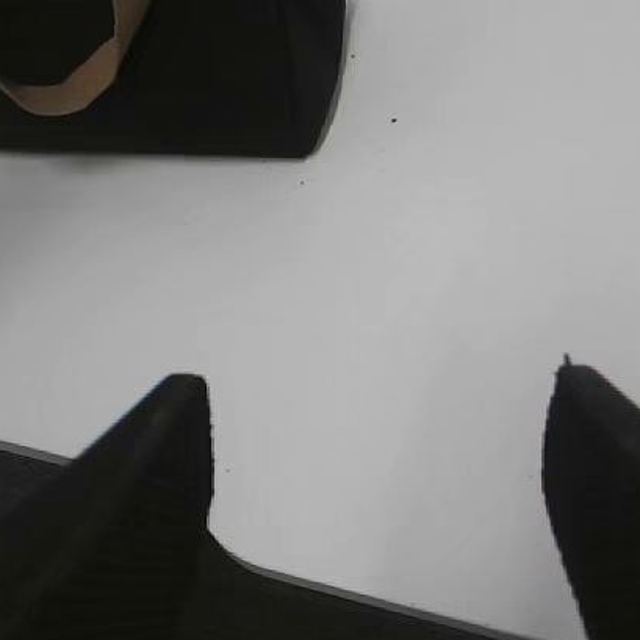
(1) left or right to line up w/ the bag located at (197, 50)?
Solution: left
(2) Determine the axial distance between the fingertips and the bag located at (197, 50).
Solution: 31.4 cm
